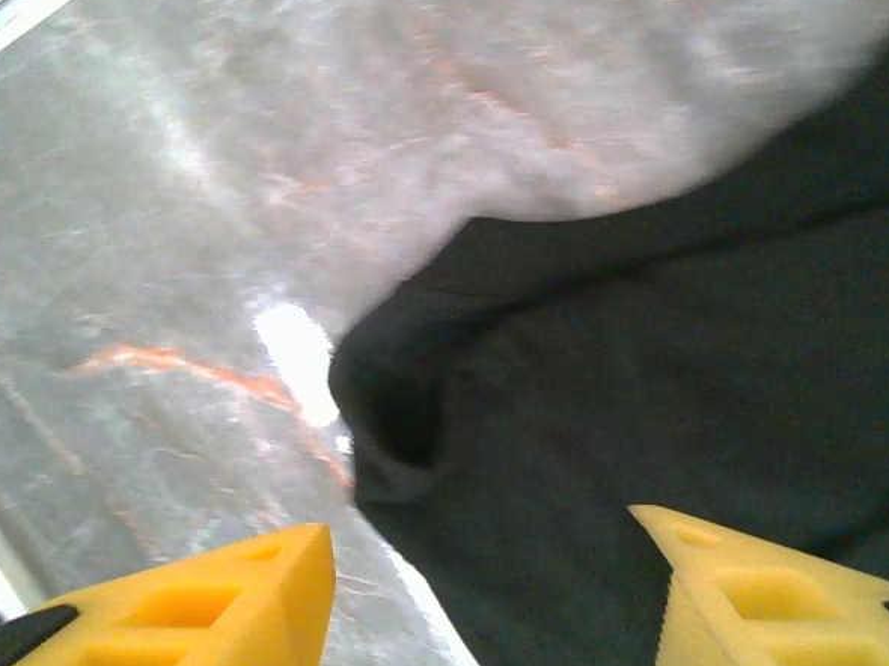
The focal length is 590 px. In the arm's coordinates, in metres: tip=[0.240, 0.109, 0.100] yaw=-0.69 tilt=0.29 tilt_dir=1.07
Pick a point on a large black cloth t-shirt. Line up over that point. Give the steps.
Large black cloth t-shirt: pixel (716, 348)
Where the gripper would land: (493, 384)
Error right in the image: about 0.066 m
Error up in the image: about 0.010 m
Image right, in the arm's axes = (cos(yaw), sin(yaw)) = (cos(-0.69), sin(-0.69)) = (0.771, -0.637)
Image up, in the arm's axes = (-sin(yaw), cos(yaw)) = (0.637, 0.771)
Move = error right * image right + error up * image up = 0.066 * (0.771, -0.637) + 0.010 * (0.637, 0.771) = (0.057, -0.034) m
Goal = tip + move = (0.240, 0.109) + (0.057, -0.034) = (0.297, 0.075) m
Distance to move = sqrt(0.057^2 + (-0.034)^2) = 0.066 m
Lined up before moving (within 0.02 m)? 0.066 >= 0.02, so no
